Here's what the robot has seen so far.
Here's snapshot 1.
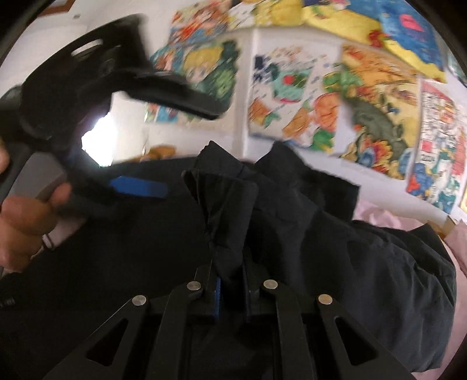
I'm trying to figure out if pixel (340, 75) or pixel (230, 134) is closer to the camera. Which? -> Pixel (340, 75)
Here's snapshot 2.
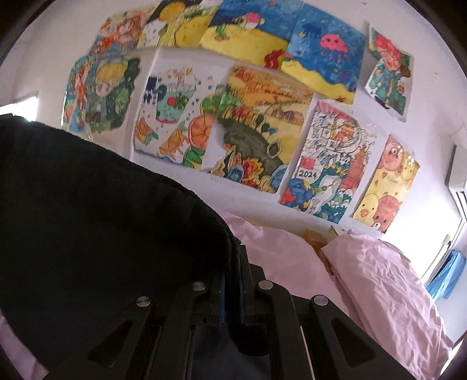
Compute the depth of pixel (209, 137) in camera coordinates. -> ~519 mm
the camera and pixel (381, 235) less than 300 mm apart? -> No
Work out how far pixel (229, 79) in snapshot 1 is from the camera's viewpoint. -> ~458 mm
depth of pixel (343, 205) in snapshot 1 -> ~303 mm
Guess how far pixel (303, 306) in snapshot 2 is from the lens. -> ~63 mm
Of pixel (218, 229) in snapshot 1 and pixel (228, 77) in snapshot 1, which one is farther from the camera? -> Pixel (228, 77) in snapshot 1
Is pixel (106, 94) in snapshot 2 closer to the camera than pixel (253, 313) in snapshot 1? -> No
